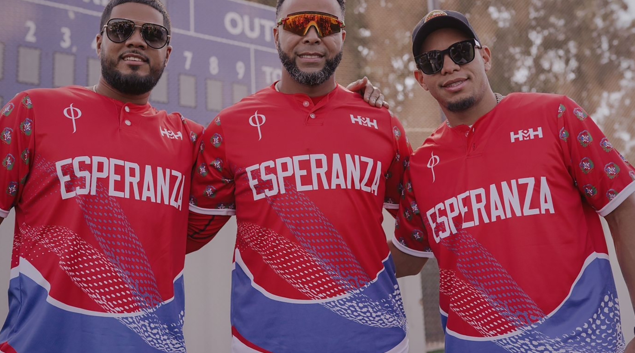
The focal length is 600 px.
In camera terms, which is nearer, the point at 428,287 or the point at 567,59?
the point at 428,287

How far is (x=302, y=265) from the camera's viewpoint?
2.21m

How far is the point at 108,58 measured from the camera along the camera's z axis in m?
2.42

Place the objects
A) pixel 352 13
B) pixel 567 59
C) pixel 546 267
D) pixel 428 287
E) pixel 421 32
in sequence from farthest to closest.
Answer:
pixel 567 59 > pixel 428 287 > pixel 352 13 > pixel 421 32 > pixel 546 267

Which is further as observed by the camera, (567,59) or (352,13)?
(567,59)

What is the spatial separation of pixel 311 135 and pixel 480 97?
70 cm

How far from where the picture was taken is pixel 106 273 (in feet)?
6.90

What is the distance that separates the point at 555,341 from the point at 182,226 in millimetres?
1425

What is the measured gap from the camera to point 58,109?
7.33 feet

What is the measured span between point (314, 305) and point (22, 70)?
17.3 ft

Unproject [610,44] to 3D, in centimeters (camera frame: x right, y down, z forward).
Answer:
(715, -323, 1466)

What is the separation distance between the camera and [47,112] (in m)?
2.21

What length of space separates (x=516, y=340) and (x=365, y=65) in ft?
21.2

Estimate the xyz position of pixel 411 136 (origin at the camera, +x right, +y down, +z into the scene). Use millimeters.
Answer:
(945, -397, 6000)

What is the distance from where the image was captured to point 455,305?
7.39 ft

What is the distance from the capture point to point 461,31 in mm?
2451

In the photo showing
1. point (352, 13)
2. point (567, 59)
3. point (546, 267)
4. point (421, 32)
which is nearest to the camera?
point (546, 267)

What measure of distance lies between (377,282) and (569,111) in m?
0.95

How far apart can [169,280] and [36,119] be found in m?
0.77

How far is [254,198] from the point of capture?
2319 millimetres

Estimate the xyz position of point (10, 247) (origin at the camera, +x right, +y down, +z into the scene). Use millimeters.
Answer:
(-2635, 610, 5072)

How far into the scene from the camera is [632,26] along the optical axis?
1562 centimetres
